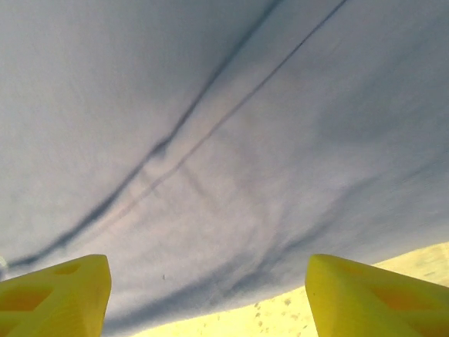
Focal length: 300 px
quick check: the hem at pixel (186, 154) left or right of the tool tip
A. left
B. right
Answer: A
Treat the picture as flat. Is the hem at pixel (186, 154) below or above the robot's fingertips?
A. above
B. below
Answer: A
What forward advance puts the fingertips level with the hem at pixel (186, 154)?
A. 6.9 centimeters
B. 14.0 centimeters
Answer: A
